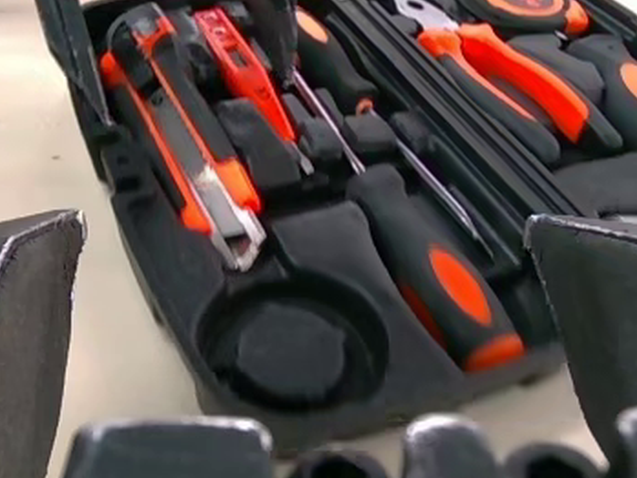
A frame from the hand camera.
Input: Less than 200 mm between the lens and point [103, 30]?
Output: no
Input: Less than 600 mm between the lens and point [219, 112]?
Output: yes
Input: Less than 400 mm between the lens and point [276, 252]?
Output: yes
